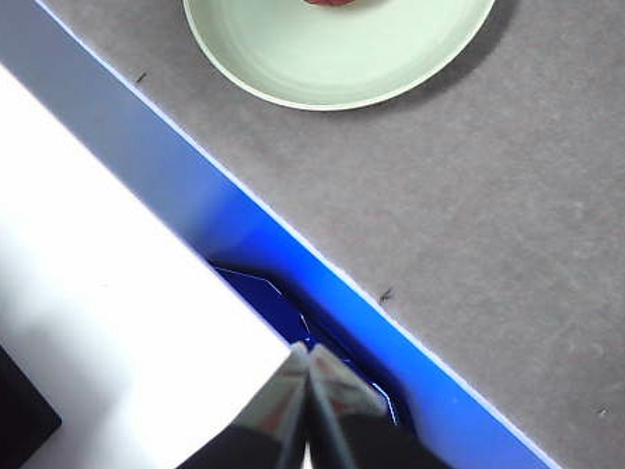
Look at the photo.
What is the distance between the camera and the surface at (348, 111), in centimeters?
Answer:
Maybe 39.8 cm.
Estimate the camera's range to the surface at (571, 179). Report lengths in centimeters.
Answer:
Roughly 36.3 cm from the viewpoint.
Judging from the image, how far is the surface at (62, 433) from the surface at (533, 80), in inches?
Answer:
They're about 13.9 in apart.
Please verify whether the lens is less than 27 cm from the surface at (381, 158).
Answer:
Nope.
